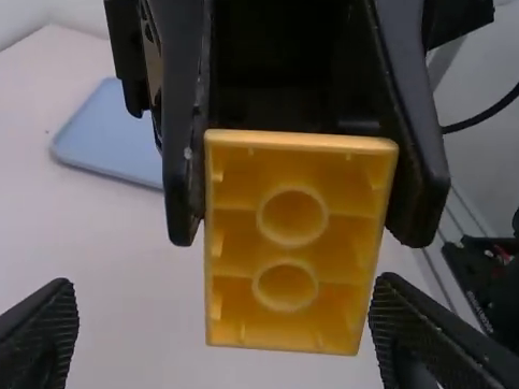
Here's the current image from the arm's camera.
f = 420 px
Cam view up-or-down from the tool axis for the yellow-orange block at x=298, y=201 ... Up
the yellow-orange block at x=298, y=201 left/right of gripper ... Right
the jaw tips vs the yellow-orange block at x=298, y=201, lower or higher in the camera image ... Lower
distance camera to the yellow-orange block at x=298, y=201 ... 73 millimeters
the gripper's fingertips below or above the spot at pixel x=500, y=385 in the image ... Above
